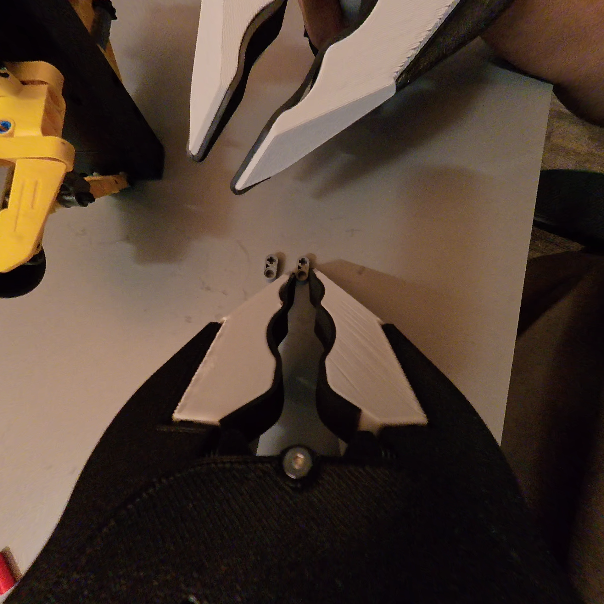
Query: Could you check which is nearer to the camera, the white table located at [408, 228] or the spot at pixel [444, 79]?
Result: the white table located at [408, 228]
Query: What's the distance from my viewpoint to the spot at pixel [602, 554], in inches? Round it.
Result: 4 inches
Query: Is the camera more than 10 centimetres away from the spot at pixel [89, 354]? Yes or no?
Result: yes
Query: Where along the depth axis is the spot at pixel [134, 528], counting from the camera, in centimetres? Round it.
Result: 4 centimetres
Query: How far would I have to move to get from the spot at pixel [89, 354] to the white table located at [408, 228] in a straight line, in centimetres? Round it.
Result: 20 centimetres
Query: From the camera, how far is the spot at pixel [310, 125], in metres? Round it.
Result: 0.08 metres
